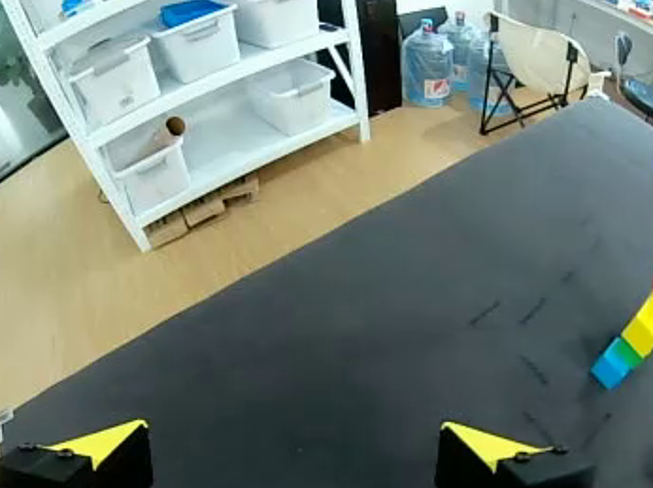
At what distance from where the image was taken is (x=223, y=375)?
0.348m

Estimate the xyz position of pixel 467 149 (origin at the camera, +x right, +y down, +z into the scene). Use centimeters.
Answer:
(66.8, -45.4, 177.1)

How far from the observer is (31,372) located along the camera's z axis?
1171 millimetres

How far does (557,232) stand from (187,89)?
1225 millimetres

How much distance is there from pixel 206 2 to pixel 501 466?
1613mm

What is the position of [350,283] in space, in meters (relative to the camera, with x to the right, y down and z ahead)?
(0.024, 0.040, 0.407)

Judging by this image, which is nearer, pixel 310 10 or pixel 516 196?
pixel 516 196

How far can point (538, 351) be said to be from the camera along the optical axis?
1.081ft

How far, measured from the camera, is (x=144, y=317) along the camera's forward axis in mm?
1313

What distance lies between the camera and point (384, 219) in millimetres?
463

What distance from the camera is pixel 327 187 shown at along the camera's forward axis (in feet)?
5.479

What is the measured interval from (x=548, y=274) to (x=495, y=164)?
19.4 cm

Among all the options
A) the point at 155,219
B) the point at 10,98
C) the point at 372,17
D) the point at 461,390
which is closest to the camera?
the point at 461,390

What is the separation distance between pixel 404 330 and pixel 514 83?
189.5 cm

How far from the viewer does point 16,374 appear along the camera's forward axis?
1.163 m

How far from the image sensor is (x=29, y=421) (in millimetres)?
318

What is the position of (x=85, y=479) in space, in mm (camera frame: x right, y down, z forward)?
(-49, 48, 60)

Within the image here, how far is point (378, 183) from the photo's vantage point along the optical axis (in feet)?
5.434

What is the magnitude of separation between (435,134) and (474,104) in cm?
40.5

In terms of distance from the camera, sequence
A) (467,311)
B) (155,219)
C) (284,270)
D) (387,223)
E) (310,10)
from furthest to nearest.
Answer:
(155,219), (310,10), (387,223), (284,270), (467,311)

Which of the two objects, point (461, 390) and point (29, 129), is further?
point (29, 129)

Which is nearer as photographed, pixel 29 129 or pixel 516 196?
pixel 516 196

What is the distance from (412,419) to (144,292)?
1.329 m
